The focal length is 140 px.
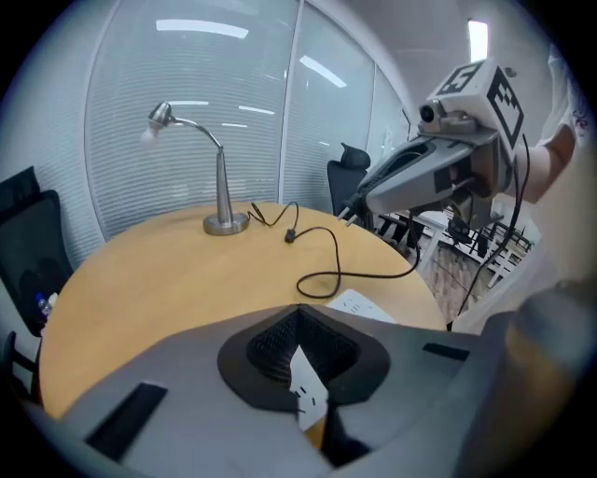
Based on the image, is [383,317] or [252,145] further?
[252,145]

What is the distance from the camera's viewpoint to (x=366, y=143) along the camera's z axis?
132.1cm

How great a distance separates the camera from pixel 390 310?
0.203 metres

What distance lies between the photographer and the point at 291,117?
743mm

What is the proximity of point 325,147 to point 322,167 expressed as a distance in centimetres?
16.1

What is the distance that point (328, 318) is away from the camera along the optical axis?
7.9 cm

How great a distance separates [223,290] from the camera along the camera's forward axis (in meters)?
0.218

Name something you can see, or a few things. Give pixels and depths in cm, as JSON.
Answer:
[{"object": "strip", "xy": [366, 305], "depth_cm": 18.4}]

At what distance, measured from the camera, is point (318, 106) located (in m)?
0.808

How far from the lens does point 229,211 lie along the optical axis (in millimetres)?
416

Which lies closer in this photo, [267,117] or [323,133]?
[267,117]

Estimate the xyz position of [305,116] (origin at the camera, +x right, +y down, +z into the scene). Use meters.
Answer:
(0.056, -0.828, 0.791)

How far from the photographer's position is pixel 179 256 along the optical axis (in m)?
0.282

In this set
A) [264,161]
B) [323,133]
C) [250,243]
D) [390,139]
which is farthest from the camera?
[390,139]

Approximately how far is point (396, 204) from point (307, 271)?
8.66 inches

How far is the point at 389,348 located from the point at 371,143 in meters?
1.975

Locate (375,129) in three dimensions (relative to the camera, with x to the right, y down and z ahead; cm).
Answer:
(94.9, -130.6, 133.1)

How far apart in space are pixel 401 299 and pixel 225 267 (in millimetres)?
363
